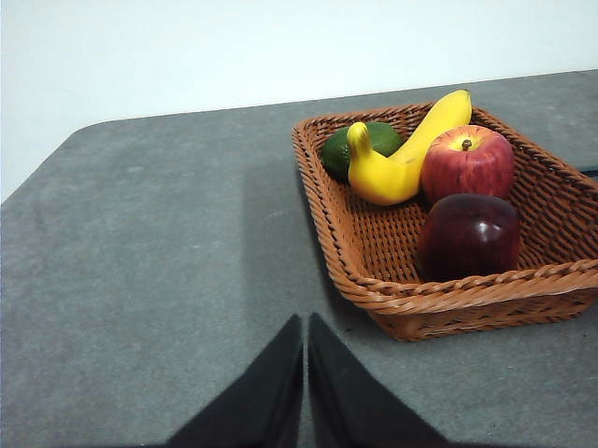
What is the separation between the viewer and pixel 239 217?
405 millimetres

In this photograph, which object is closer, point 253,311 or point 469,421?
point 469,421

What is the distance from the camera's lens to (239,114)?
670 mm

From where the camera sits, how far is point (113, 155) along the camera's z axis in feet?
1.834

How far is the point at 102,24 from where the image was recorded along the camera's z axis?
1.988 ft

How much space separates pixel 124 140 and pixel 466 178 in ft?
1.584

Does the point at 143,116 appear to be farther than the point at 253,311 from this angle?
Yes

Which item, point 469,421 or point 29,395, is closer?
point 469,421

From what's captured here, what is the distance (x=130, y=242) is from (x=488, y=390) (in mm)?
305

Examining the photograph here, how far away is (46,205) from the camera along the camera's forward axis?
451mm

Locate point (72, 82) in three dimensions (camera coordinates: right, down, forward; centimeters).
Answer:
(-35.2, -21.4, 64.2)

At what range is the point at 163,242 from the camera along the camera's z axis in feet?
1.238

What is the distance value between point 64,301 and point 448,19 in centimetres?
64.9

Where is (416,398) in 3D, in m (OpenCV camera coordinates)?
(0.060, 0.095, 0.232)

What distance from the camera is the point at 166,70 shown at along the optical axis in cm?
65.1

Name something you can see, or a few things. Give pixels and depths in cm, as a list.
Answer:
- basket (448,302): 21.0 cm
- apple (467,161): 31.7 cm
- plum (467,236): 25.5 cm

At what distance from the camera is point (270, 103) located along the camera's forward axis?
70.1cm

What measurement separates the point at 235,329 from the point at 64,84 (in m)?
0.556
